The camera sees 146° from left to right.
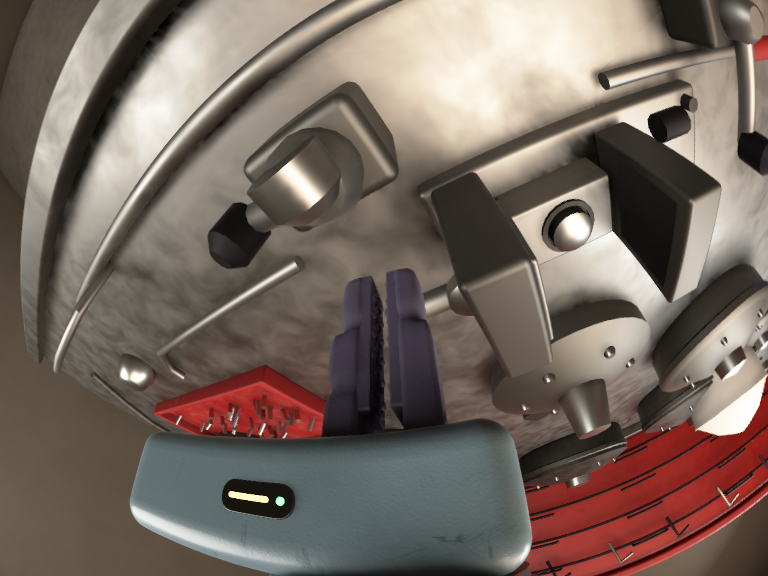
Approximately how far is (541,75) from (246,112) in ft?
0.748

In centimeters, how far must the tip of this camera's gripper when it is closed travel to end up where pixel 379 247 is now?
17.0

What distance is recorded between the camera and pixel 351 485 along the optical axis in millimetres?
48

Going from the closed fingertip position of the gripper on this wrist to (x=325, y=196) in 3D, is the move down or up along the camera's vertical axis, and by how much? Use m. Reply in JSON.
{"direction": "up", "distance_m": 0.037}

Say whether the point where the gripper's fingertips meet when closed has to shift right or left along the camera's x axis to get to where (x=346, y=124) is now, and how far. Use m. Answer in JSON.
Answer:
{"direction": "left", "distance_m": 0.020}

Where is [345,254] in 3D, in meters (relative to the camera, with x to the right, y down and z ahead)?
(-0.037, -0.032, 0.290)

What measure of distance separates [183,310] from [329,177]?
13.58 inches

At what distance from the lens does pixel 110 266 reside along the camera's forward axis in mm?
279

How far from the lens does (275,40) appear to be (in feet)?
0.457

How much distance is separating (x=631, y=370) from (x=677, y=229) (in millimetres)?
630

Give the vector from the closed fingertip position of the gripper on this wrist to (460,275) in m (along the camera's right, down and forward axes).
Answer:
(0.036, -0.006, 0.029)

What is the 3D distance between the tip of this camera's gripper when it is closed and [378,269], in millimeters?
186

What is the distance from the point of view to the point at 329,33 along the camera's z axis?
0.458 ft

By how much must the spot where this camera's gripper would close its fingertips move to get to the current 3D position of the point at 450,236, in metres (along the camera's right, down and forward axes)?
(0.037, -0.030, 0.052)

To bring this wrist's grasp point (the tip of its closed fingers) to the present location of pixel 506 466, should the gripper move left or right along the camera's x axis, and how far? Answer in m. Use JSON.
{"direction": "right", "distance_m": 0.020}

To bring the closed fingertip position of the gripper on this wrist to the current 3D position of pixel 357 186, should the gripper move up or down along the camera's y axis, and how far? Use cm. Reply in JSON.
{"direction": "up", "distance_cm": 4.9}

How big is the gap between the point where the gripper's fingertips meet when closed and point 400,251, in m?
0.174

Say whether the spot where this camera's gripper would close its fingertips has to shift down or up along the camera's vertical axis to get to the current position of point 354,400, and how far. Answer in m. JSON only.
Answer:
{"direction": "down", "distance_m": 0.030}

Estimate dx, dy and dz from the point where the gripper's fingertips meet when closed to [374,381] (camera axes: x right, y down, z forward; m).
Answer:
(-0.005, 0.027, -0.036)

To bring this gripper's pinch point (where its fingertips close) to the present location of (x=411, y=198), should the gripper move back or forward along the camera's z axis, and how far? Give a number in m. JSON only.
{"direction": "forward", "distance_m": 0.130}
